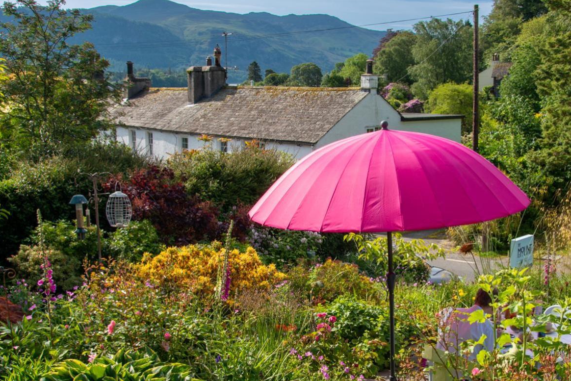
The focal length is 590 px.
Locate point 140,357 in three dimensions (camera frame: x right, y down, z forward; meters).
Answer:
(-0.93, 1.08, 3.74)

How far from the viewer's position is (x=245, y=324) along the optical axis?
4856 mm

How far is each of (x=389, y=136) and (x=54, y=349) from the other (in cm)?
286

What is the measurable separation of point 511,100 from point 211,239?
64.8ft

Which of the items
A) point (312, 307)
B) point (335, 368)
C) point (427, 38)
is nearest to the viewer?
point (335, 368)

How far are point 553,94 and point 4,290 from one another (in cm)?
2034

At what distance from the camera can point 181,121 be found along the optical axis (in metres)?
30.3

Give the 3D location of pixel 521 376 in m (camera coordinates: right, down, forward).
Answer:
(1.18, 0.93, 2.90)

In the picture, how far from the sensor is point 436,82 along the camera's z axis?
65.3m

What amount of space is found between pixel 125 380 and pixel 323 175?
197cm

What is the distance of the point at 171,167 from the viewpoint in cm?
1299

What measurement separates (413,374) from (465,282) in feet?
16.8

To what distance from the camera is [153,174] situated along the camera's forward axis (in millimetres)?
10828

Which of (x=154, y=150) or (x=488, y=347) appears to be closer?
(x=488, y=347)

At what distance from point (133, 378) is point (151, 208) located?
6.76 metres

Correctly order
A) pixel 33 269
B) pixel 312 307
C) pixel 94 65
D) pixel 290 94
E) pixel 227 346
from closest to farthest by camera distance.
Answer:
1. pixel 227 346
2. pixel 312 307
3. pixel 33 269
4. pixel 94 65
5. pixel 290 94

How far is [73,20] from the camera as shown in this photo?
1603 cm

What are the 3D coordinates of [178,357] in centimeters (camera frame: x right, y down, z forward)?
(-74, 116, 404)

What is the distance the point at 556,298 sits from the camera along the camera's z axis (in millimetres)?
6529

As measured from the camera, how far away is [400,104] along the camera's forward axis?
5254 centimetres

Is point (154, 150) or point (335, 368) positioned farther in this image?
point (154, 150)

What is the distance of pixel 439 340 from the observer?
3564 millimetres
